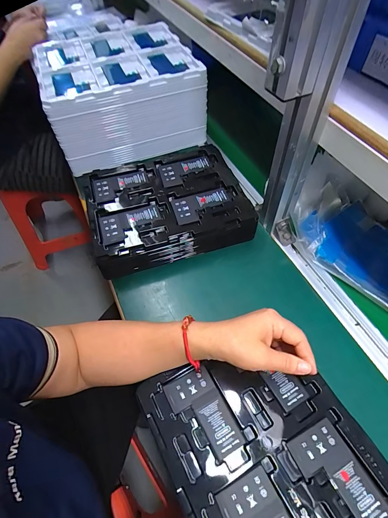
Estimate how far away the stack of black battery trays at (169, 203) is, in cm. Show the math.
Edge pixels: (92, 250), (253, 206)
Physical size ≈ 31.5 cm
Apparent size = √((253 − 92)² + (250 − 206)²) = 167 px
Focal length ≈ 290 px
Depth = focal length × physical size ÷ apparent size = 290 × 31.5 ÷ 167 = 54.7 cm
